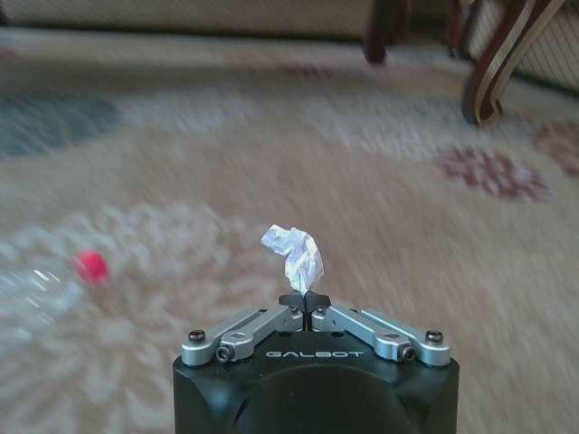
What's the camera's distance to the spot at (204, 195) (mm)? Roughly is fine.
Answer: 531
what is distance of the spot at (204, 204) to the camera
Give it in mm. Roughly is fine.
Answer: 510
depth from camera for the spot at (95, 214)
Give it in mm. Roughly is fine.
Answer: 473
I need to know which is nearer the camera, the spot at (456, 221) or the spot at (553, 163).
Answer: spot at (456, 221)
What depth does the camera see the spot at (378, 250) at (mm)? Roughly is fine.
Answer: 453
